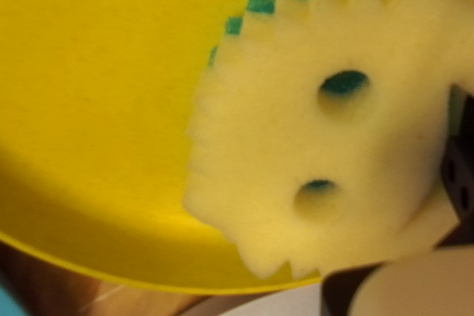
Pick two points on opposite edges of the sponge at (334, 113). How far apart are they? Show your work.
Physical span ≈ 7.3 cm
Edges: (219, 44), (438, 176)
Span in the image = √((438 - 219)² + (176 - 44)²) = 256 px
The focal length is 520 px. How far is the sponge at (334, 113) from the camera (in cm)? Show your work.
Depth = focal length · physical span / span in the image = 520 · 7.3 / 256 = 14.8 cm
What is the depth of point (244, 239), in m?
0.157
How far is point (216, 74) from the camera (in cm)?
13.7
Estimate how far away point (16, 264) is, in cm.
19.7
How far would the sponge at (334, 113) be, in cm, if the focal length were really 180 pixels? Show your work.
Depth = focal length · physical span / span in the image = 180 · 7.3 / 256 = 5.1 cm
